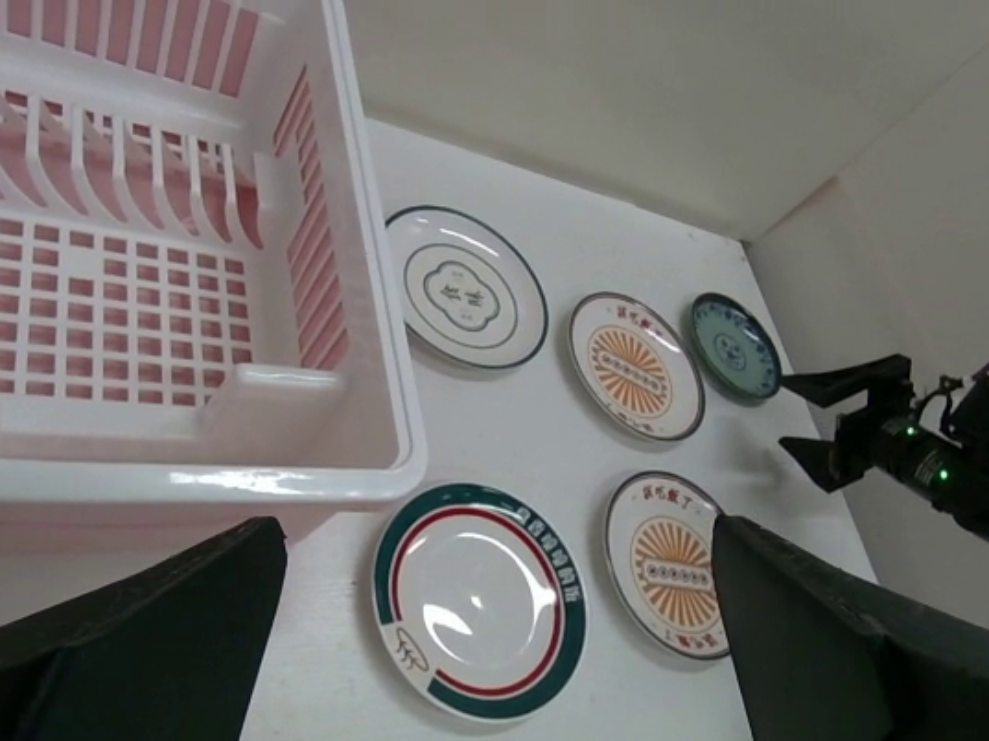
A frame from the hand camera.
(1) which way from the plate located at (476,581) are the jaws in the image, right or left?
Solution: right
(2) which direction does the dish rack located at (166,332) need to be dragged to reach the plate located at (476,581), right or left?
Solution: right
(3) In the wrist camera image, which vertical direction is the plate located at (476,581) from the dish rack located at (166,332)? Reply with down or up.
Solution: down
